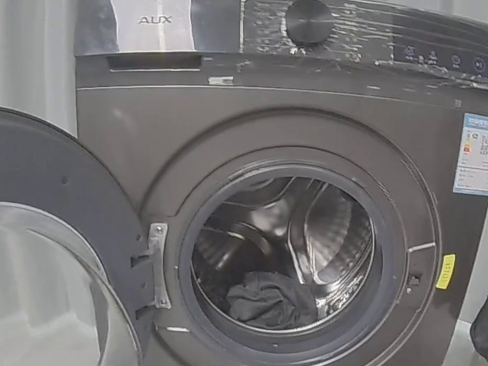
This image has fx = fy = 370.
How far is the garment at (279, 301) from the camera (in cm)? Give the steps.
Real size ≈ 16.8 cm
Opposite edges: (227, 301), (314, 301)
Size in the image = 314 - 227 = 87 px
Depth = focal length · real size / size in the image = 370 · 16.8 / 87 = 71.4 cm
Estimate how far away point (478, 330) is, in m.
0.453
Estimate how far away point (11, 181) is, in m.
0.307
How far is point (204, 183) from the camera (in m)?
0.487
